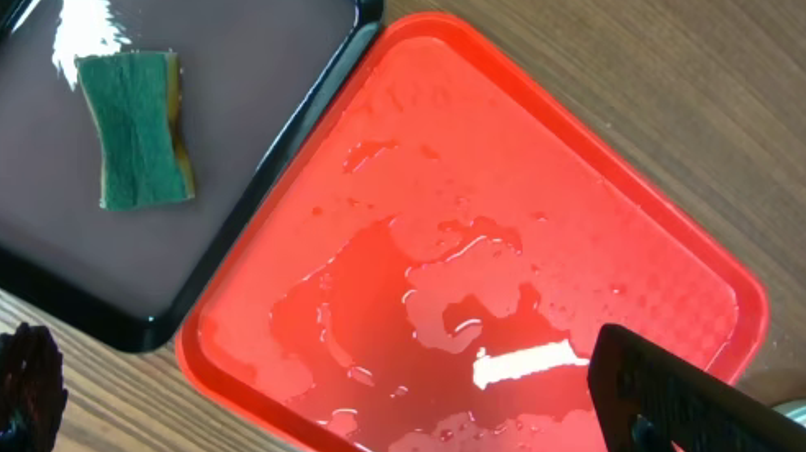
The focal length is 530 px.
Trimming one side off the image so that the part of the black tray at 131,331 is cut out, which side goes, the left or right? Left
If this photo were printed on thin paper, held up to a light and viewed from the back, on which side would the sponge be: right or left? Right
